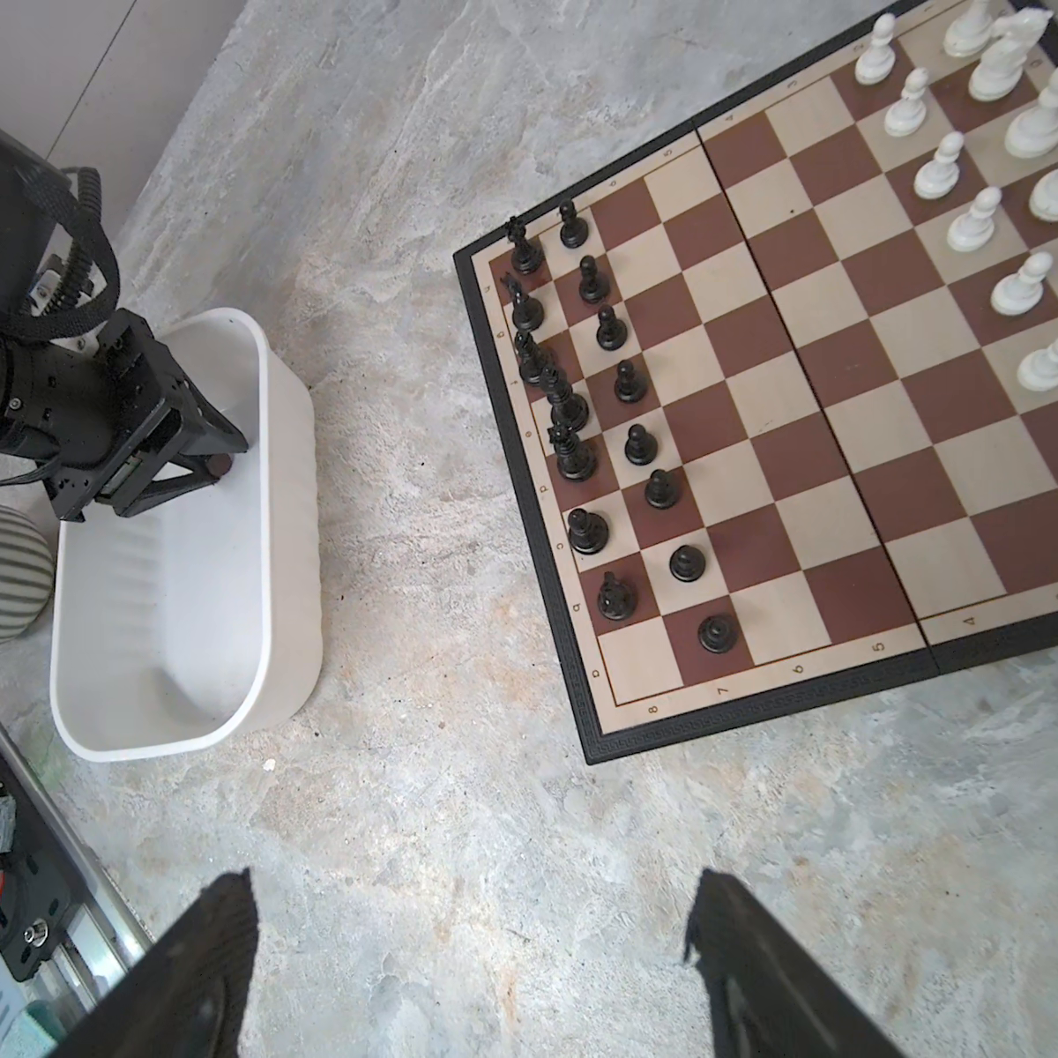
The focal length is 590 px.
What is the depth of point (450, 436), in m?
0.362
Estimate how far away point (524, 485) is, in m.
0.320
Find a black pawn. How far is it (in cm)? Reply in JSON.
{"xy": [585, 526], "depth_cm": 27.5}
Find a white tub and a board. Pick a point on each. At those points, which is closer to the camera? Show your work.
White tub: pixel (186, 589), depth ≈ 41.5 cm
Board: pixel (933, 519), depth ≈ 24.5 cm
Compare the depths: 24.5 < 41.5
Answer: board
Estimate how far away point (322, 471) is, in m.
0.393
